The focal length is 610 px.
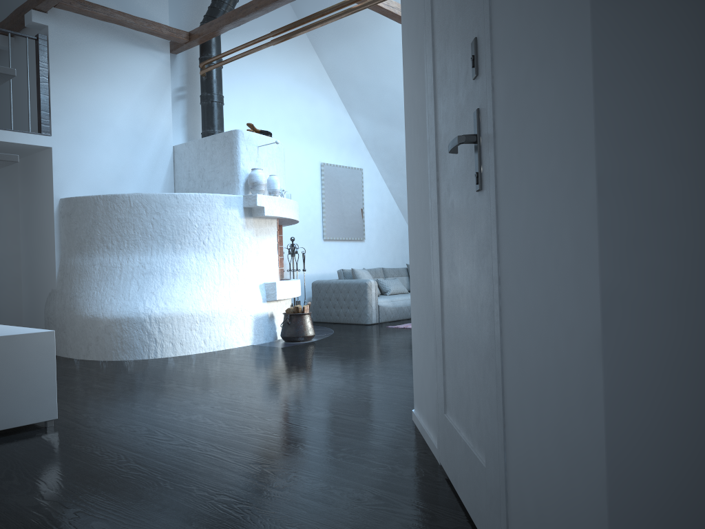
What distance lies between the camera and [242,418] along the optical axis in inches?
129

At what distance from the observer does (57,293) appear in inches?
244

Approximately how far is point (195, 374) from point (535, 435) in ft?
12.6

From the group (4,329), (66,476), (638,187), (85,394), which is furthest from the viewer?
(85,394)

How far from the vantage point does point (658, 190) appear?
2.85 ft

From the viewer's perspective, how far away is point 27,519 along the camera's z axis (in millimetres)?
2009

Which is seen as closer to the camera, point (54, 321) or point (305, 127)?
point (54, 321)

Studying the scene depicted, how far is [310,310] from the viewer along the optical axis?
919 centimetres

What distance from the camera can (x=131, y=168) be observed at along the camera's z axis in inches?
271

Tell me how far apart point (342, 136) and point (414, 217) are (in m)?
7.16

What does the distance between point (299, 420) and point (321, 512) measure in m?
1.22

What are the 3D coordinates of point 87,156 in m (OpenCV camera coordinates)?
(-2.83, -1.16, 6.52)

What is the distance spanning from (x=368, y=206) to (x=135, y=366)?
5.76m

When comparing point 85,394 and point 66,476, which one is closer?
point 66,476

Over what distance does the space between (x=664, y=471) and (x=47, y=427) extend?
3.17 meters

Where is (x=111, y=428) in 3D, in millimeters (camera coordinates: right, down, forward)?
(-1250, 847, 3162)

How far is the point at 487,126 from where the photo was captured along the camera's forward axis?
1534 millimetres

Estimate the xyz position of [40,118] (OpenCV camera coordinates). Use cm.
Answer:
(-316, -147, 618)

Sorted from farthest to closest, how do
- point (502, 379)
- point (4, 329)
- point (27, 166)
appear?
point (27, 166), point (4, 329), point (502, 379)

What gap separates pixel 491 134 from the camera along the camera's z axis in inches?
59.0

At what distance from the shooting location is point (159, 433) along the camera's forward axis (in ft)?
9.91

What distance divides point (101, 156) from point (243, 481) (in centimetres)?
530

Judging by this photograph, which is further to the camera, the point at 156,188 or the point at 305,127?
the point at 305,127
